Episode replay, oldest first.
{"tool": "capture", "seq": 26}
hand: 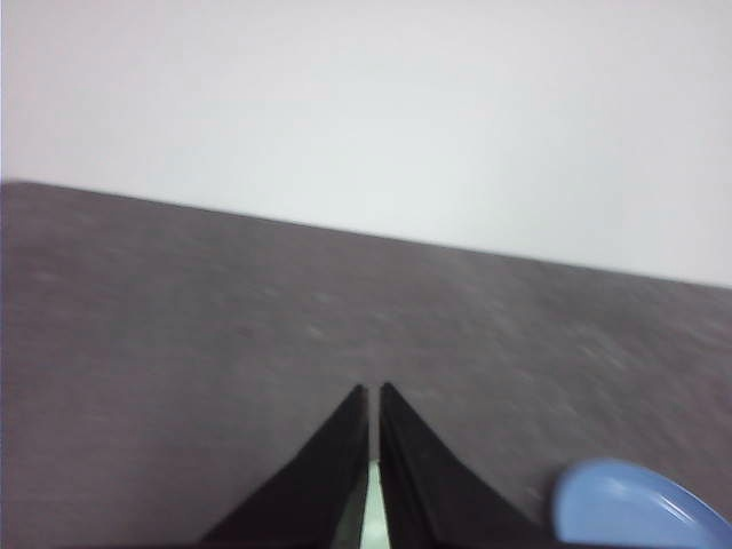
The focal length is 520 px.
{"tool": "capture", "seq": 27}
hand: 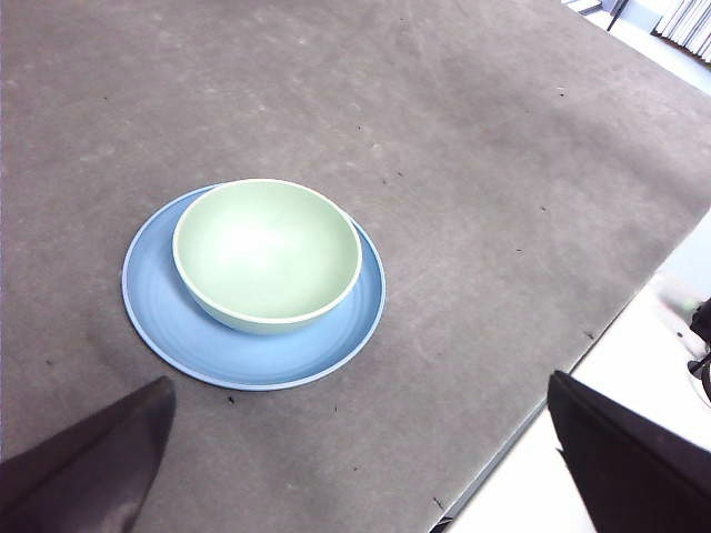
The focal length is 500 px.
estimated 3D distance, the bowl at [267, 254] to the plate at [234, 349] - 9 cm
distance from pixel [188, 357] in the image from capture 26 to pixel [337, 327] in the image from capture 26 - 17 cm
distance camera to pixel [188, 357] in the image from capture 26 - 51 cm
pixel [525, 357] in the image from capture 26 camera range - 67 cm
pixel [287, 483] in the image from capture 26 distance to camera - 8 cm
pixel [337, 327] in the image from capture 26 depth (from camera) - 61 cm
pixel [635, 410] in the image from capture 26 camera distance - 64 cm
